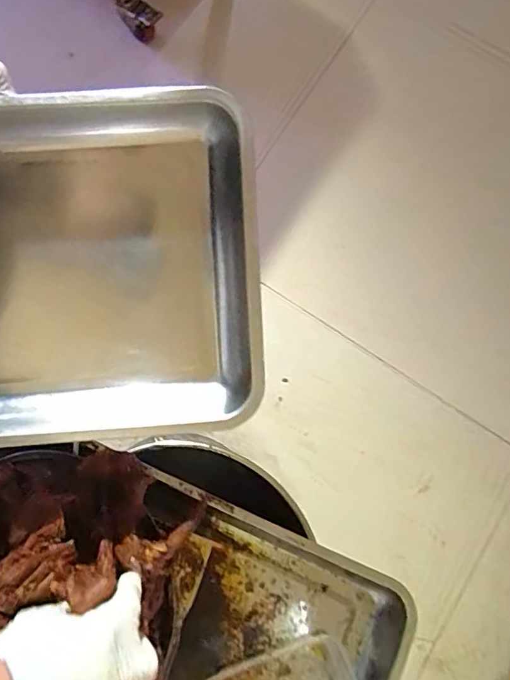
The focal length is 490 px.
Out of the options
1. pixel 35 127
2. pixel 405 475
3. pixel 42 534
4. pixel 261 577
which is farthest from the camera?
pixel 405 475

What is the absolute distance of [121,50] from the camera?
102.8 centimetres

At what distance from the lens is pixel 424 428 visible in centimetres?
107.7

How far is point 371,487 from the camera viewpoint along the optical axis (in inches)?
41.33

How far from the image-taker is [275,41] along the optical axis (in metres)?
1.234

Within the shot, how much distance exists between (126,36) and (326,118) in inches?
21.37

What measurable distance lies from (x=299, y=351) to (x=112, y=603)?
0.729 m

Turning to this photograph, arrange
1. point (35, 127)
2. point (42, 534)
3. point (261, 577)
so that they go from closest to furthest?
point (35, 127), point (42, 534), point (261, 577)

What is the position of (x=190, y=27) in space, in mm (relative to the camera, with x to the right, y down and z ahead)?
(-163, -768, 1131)

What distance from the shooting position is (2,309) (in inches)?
16.87

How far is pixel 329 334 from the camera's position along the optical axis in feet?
3.514

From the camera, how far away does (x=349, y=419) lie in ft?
3.463

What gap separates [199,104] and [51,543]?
412mm

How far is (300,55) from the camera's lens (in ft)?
4.064

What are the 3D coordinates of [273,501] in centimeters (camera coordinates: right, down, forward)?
(1.9, 24.8, 79.6)

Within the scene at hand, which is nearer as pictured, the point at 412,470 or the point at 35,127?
the point at 35,127

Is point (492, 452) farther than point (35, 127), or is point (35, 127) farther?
point (492, 452)

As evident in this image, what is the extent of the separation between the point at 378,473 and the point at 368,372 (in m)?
0.203

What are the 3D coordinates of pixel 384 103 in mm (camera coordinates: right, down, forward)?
(309, -598, 1248)

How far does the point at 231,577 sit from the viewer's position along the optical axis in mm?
628

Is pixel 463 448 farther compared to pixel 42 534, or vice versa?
pixel 463 448

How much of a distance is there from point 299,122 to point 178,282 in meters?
0.998

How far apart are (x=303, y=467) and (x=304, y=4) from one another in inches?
43.09
